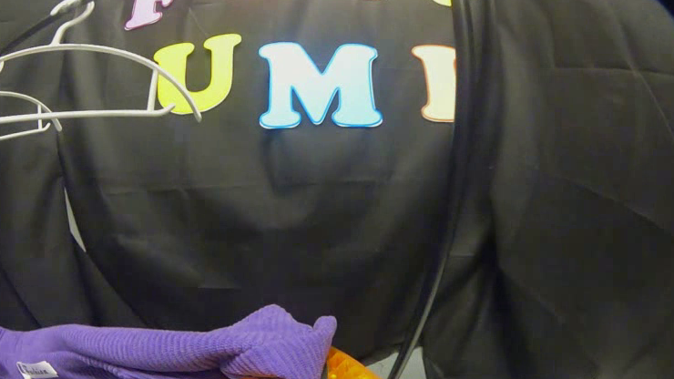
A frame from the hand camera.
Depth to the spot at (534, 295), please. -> 65.9 cm
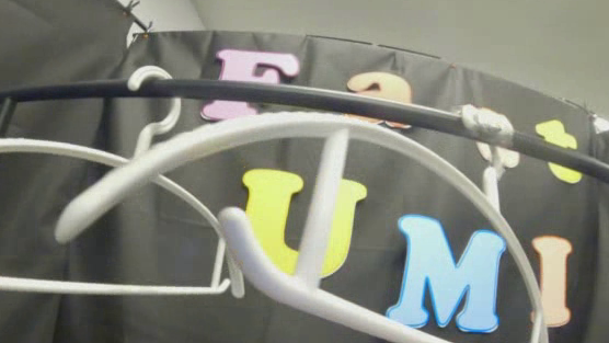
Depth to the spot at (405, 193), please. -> 94.3 cm
